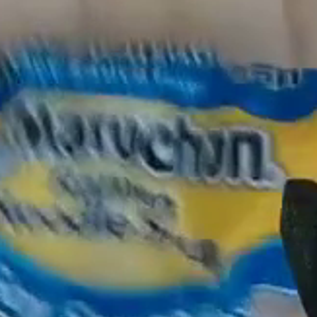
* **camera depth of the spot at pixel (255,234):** 7.4 in.
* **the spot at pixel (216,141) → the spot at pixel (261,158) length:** 0.5 in.
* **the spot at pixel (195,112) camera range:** 7.0 in.
